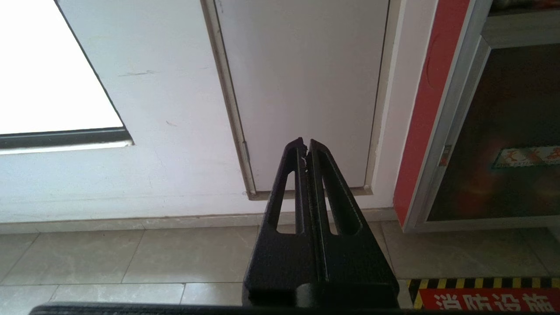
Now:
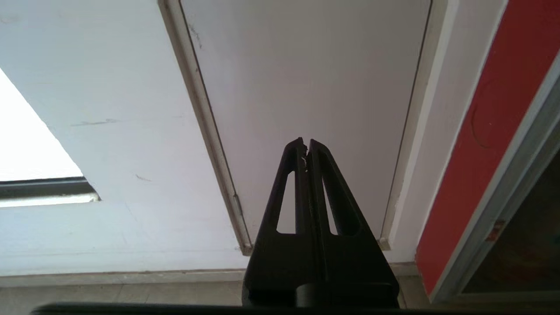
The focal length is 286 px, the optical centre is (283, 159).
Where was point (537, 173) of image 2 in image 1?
[468, 104]
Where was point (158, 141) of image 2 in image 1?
[185, 90]
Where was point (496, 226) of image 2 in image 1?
[445, 151]
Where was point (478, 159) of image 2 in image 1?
[430, 99]
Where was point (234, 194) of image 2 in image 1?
[243, 141]
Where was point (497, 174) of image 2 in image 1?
[440, 105]
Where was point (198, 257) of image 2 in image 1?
[211, 201]
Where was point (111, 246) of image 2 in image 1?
[138, 191]
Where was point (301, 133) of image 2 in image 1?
[297, 84]
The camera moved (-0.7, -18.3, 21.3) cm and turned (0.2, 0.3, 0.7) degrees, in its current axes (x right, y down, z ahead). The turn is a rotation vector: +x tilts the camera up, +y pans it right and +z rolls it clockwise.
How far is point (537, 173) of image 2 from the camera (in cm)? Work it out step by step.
Same point in image 1: (468, 104)
Lens distortion: small
Corrected for the turn = (468, 104) rotated by (-0.2, -0.3, -0.7) degrees = (465, 103)
Disparity in x = 465 − 537 = -72 px
Pixels from centre = 465 − 283 = 182 px
Depth = (focal length × move right − pixels from centre × move ahead) ÷ disparity = (286 × (-0.7) − 182 × 21.3) ÷ (-72) = (-200.2 − 3876.6) ÷ (-72) = -4076.8 ÷ (-72) = 56.6 cm
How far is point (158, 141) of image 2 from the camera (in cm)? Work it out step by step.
Same point in image 1: (185, 90)
Lens distortion: small
Corrected for the turn = (185, 90) rotated by (-0.2, -0.3, -0.7) degrees = (183, 92)
Disparity in y = 92 − 141 = -49 px
Pixels from centre = 92 − 159 = -67 px
Depth = (focal length × move down − pixels from centre × move ahead) ÷ disparity = (286 × (-18.3) − (-67) × 21.3) ÷ (-49) = (-5233.8 − (-1427.1)) ÷ (-49) = -3806.7 ÷ (-49) = 77.7 cm
